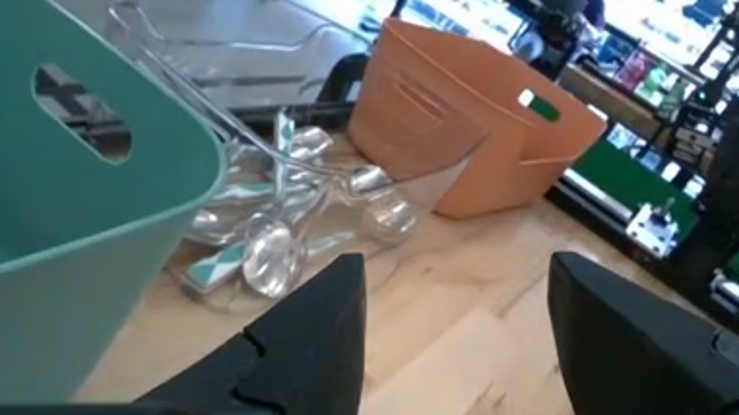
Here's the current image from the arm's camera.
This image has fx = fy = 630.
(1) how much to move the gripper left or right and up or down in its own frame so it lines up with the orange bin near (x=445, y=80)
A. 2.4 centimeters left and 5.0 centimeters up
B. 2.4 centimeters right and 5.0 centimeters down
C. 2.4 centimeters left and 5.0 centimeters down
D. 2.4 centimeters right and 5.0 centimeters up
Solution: B
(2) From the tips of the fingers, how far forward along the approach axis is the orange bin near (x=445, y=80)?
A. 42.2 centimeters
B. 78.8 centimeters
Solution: A
